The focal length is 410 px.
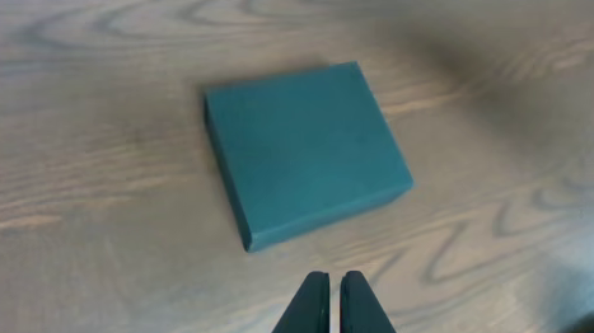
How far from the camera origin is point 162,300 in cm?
47.3

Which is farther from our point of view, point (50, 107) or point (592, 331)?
point (592, 331)

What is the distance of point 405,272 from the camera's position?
53.8 centimetres

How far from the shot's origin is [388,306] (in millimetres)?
517

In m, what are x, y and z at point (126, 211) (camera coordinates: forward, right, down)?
(0.499, -0.196, 0.052)

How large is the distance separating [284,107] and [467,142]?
1.048 feet

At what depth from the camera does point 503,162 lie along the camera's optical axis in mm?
634

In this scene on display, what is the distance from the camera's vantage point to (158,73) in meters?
0.571

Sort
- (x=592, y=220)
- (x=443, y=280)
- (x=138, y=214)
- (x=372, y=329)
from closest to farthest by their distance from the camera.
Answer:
(x=372, y=329) → (x=138, y=214) → (x=443, y=280) → (x=592, y=220)

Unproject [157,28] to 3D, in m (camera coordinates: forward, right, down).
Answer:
(0.595, -0.198, -0.197)

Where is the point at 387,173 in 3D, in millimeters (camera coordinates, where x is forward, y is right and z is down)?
(485, 108, 8)

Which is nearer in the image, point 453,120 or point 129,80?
point 129,80

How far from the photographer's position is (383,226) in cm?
55.4

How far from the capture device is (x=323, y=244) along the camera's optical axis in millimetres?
530

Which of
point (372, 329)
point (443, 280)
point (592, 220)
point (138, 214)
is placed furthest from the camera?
point (592, 220)

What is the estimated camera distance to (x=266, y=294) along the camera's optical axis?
496 mm

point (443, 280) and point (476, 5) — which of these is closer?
point (443, 280)

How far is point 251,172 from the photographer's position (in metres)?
0.454

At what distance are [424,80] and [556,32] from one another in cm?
36.2

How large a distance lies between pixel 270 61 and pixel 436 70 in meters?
0.282

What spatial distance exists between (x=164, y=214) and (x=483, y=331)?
0.432 m

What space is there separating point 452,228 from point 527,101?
0.301m

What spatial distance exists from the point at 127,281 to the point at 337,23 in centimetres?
48.0
